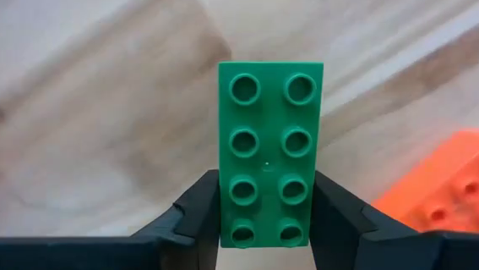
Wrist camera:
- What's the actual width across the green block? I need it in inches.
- 1.2 inches
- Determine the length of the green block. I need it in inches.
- 2.4 inches
